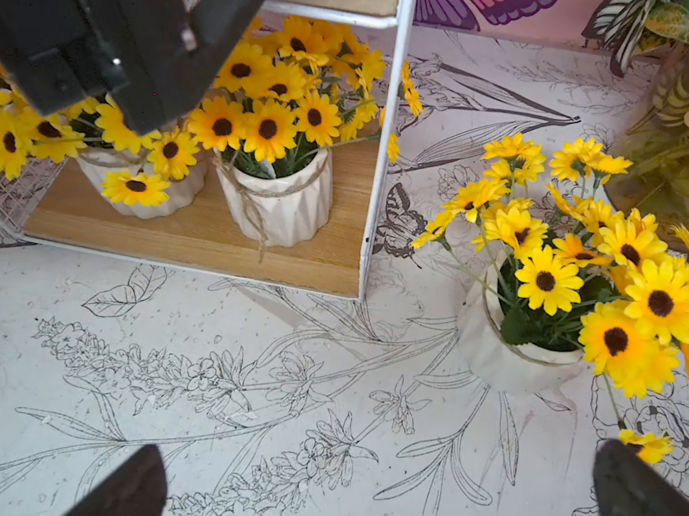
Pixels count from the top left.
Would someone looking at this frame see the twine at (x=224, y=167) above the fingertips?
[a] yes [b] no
a

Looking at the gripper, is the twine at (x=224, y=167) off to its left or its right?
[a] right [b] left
b

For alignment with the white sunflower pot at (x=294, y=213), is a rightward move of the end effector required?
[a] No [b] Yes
a

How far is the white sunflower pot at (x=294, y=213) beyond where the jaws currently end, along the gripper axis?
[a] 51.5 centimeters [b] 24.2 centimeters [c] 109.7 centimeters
b

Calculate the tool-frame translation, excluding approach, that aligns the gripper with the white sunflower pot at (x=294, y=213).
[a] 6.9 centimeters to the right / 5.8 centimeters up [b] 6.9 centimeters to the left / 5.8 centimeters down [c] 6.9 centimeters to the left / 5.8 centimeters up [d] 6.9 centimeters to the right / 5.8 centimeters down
b

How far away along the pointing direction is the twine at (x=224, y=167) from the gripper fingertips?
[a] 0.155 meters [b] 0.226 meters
b

